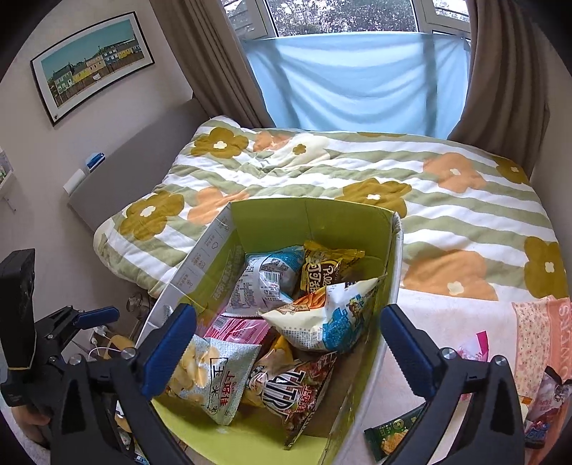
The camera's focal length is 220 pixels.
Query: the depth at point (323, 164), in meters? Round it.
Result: 0.85 meters.
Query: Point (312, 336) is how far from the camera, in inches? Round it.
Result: 7 inches.
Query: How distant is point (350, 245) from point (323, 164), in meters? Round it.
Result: 0.67 meters.
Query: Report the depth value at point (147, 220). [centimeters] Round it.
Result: 74 centimeters.
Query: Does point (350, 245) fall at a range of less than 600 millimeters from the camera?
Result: Yes.
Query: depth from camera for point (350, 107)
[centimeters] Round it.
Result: 105 centimeters.
